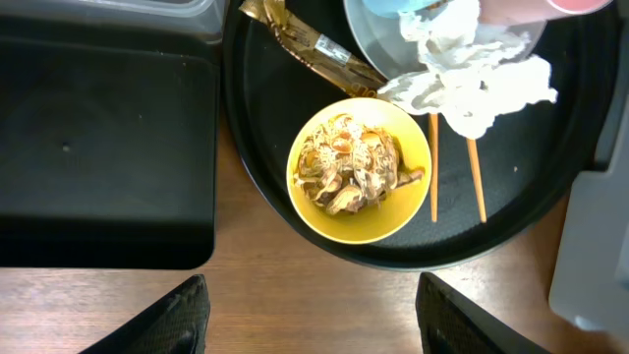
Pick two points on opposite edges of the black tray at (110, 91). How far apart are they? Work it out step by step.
Real span ≈ 20.0 cm
Opposite edges: (107, 267), (110, 27)
Span in the image = √((110 - 107)² + (267 - 27)²) = 240 px
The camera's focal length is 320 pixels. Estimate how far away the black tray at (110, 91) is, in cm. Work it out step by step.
Depth = focal length × real span / span in the image = 320 × 20.0 / 240 = 26.7 cm
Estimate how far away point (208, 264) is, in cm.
31.2
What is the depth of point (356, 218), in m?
0.297
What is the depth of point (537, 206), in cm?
32.5
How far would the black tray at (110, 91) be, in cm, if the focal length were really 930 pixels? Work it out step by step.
Depth = focal length × real span / span in the image = 930 × 20.0 / 240 = 77.5 cm
